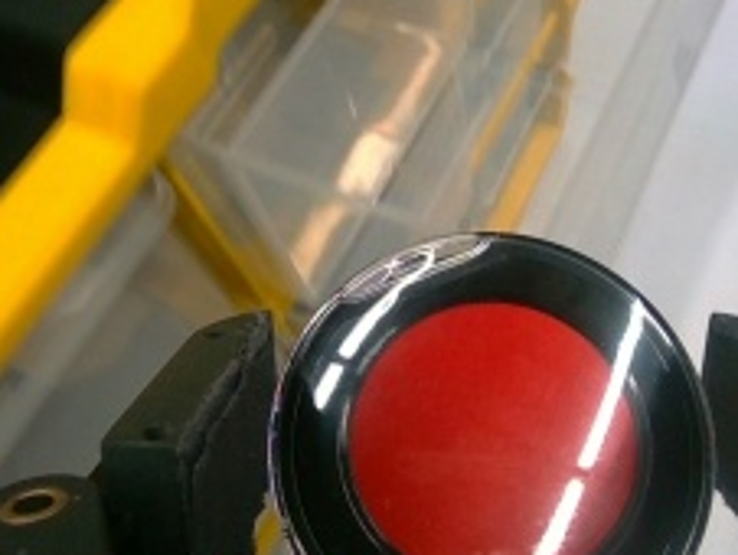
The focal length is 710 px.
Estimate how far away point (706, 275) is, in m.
0.444
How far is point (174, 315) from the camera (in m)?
0.195
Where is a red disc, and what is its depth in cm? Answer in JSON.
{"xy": [491, 448], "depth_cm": 8.4}
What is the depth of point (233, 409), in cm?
7.8
